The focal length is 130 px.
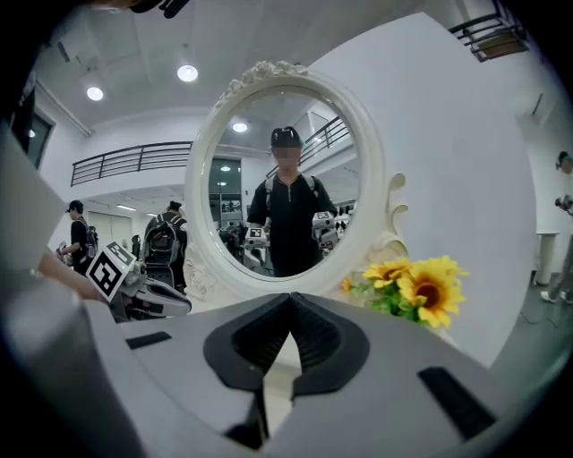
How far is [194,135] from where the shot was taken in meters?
2.909

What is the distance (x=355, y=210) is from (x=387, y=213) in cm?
6.3

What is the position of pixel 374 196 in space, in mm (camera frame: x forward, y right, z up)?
(232, 164, 60)

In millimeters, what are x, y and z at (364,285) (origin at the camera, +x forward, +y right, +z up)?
(225, 143, -111)

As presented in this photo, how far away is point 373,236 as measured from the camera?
23.5cm

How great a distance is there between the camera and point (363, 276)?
0.236m

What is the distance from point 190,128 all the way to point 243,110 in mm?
4380

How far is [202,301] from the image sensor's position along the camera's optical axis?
1.246 ft

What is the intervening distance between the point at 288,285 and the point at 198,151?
48.8 centimetres

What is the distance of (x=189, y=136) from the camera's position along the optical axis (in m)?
2.847

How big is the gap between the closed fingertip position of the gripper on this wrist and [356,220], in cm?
21.8

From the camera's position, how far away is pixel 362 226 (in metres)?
0.245

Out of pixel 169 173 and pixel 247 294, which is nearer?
pixel 247 294

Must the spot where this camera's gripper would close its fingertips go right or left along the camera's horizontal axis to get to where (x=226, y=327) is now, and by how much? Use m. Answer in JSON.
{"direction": "left", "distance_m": 0.022}

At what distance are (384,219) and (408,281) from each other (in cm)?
12.4

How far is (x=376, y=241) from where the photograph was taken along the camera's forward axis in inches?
9.21

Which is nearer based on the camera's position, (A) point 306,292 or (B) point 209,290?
(A) point 306,292

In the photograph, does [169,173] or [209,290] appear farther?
[169,173]

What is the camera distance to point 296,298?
3.76 inches

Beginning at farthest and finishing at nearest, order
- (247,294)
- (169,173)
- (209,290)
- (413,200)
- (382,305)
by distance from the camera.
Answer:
(169,173), (209,290), (247,294), (413,200), (382,305)

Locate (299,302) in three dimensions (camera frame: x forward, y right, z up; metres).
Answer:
(0.087, 0.007, -0.053)

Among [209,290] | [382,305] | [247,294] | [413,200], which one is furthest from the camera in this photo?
[209,290]

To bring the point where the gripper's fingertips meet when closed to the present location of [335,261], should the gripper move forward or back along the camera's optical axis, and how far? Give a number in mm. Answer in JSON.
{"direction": "forward", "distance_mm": 155}

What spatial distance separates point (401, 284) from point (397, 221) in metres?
0.129

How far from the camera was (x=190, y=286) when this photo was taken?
1.248ft

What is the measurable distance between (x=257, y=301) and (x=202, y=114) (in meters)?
5.103

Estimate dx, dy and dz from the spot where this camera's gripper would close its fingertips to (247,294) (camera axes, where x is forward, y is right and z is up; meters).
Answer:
(0.204, -0.097, -0.116)
